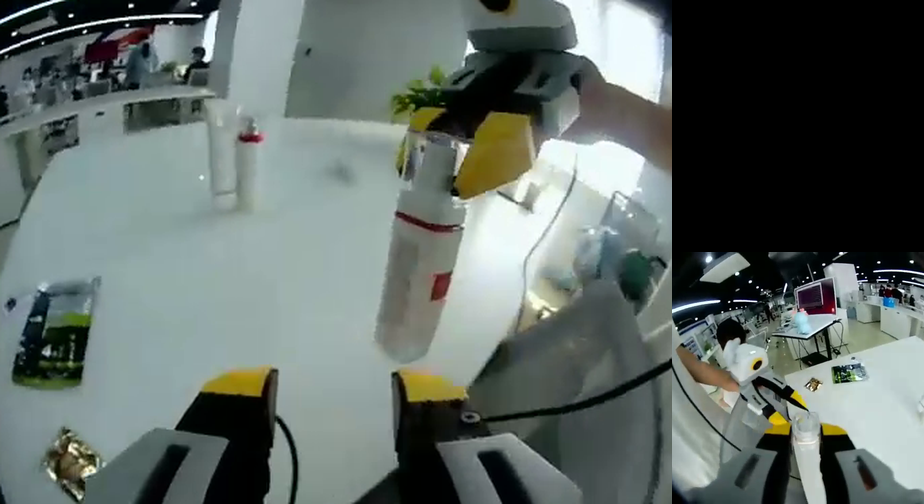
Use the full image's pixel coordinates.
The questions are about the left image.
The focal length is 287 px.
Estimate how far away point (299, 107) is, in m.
3.339
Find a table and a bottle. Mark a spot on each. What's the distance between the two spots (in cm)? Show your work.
Table: pixel (161, 281), depth ≈ 29.9 cm
Bottle: pixel (415, 274), depth ≈ 12.9 cm
Difference in the image plane ≈ 25.2 cm
Depth difference = 29.9 - 12.9 = 17.0 cm
Straight-line distance = sqrt(difference in the image plane^2 + depth difference^2) = sqrt(25.2^2 + 17.0^2) = 30.4 cm
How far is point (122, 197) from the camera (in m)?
0.435
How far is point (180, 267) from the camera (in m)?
0.326
